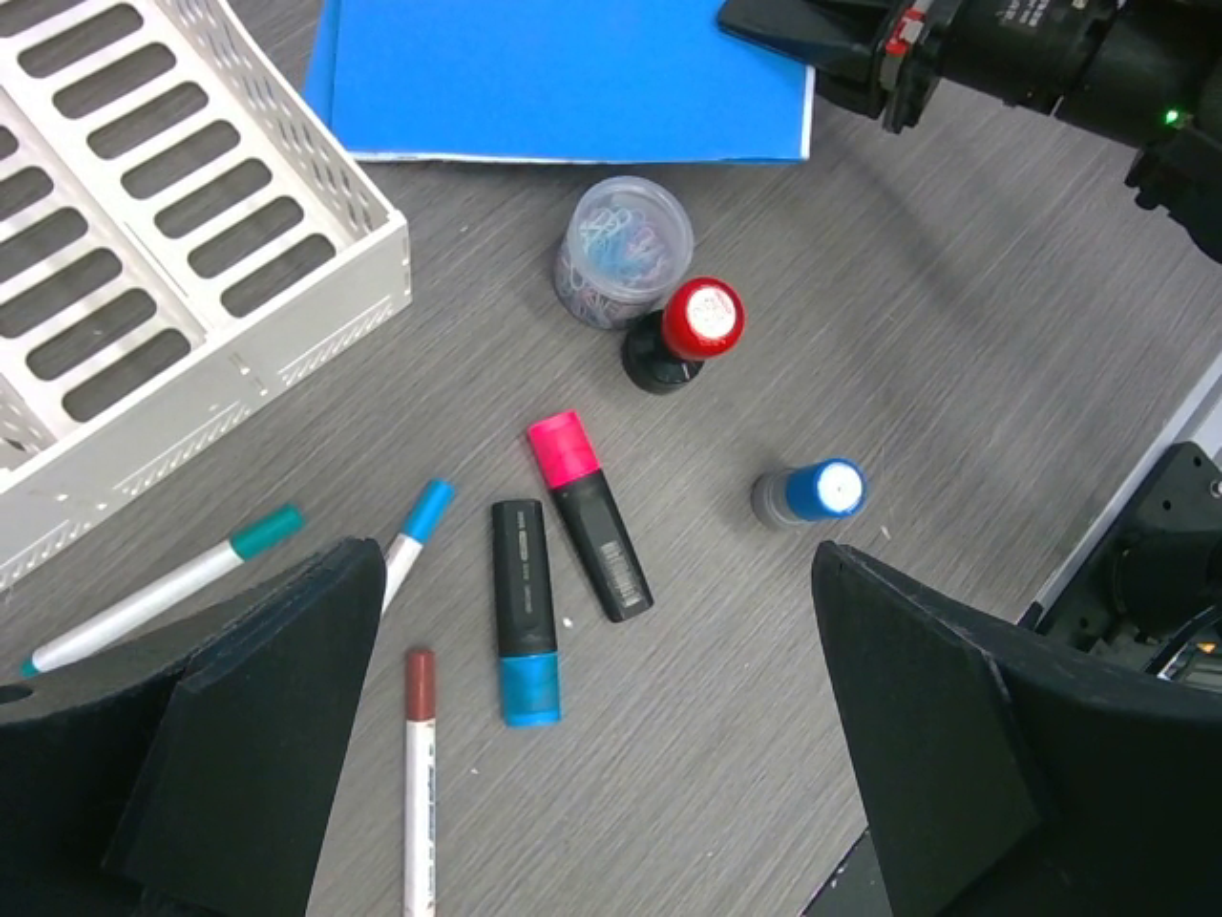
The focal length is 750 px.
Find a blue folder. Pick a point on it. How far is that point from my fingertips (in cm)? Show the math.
Where the fingertips would meet: at (596, 554), depth ≈ 14.9 cm
Blue folder: at (510, 81), depth ≈ 36.5 cm
Ahead = object depth - fingertip depth = 36.5 - 14.9 = 21.6 cm
Right of the fingertips ≈ -4.7 cm
Down from the fingertips ≈ -20.5 cm
Distance = sqrt(ahead^2 + right^2 + down^2) = sqrt(21.6^2 + (-4.7)^2 + (-20.5)^2) = 30.1 cm
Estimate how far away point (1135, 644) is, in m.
0.43
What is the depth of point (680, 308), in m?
0.33
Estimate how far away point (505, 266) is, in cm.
38.7
